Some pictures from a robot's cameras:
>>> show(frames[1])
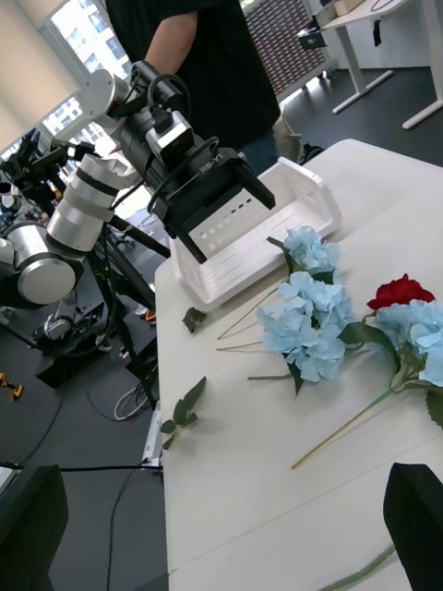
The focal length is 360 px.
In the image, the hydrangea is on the right.
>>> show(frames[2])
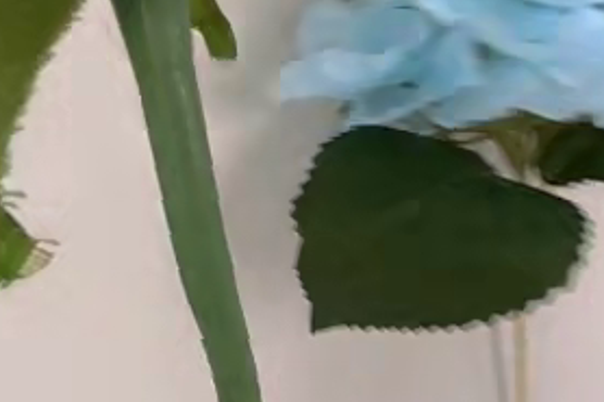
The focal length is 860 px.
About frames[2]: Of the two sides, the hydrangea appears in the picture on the right.
